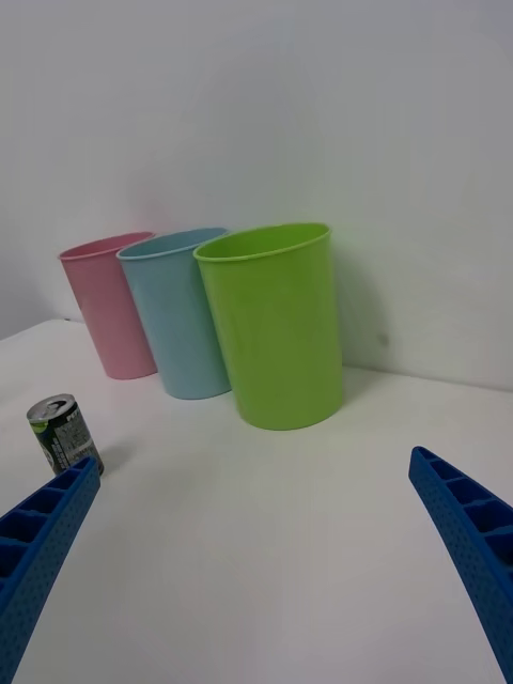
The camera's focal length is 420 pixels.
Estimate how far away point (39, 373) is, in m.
0.835
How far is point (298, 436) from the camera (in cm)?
50.3
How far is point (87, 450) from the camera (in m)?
0.483
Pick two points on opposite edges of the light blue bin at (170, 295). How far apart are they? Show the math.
True size ~ 25.7 cm
Edges: (172, 234), (175, 396)
Size in pixels = sqrt((175 - 172)**2 + (396 - 234)**2) = 162 px
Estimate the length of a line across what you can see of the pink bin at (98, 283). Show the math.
True size ~ 24.9 cm
Edges: (106, 239), (108, 376)
Size in pixels = sqrt((108 - 106)**2 + (376 - 239)**2) = 137 px
